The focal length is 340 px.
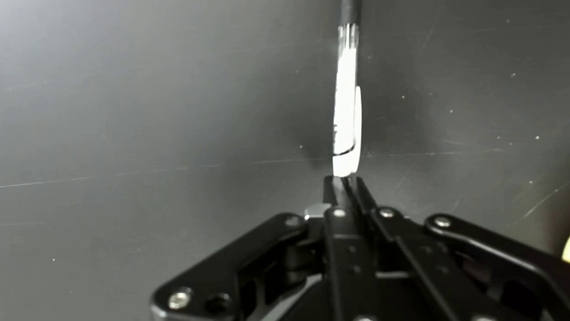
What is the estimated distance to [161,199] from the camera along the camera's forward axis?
220 millimetres

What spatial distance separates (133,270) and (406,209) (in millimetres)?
188

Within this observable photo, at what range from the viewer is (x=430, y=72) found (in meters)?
0.195

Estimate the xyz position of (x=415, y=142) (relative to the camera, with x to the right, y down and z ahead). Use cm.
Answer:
(7.9, -1.1, 20.5)

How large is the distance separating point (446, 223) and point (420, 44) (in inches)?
4.55

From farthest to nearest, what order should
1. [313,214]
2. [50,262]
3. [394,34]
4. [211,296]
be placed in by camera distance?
[50,262], [394,34], [313,214], [211,296]

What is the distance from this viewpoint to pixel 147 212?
22.2 cm

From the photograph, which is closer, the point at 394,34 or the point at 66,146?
the point at 394,34

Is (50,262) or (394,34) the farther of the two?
(50,262)

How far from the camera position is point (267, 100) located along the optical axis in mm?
202

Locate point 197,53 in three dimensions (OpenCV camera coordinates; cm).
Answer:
(-5.1, -6.2, 19.6)

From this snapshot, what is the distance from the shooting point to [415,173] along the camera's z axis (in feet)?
0.688

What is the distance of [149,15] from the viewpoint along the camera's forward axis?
0.192 meters

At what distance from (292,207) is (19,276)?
0.648ft

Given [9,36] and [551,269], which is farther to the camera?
[9,36]

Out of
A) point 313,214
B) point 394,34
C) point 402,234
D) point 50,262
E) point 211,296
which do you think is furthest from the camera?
point 50,262

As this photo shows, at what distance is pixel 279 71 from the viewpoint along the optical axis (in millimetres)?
198

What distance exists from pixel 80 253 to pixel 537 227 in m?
0.301

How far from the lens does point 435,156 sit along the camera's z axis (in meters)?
0.207

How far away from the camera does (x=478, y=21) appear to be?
0.188 m

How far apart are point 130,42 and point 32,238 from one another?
14.9cm

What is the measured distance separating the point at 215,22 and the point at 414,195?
158 millimetres

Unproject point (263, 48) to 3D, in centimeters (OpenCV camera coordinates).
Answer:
(-1.2, -6.5, 19.5)
